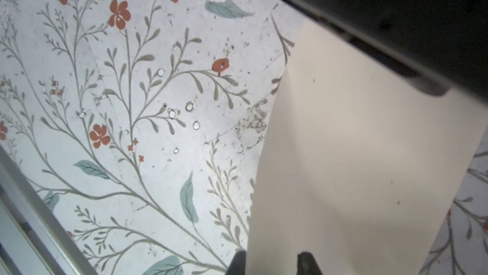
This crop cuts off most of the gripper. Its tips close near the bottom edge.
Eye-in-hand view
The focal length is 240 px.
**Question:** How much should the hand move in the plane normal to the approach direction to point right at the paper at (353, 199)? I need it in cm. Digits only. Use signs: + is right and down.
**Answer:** [4.2, -0.3]

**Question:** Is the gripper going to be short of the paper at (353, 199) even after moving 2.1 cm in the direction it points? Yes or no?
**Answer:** yes

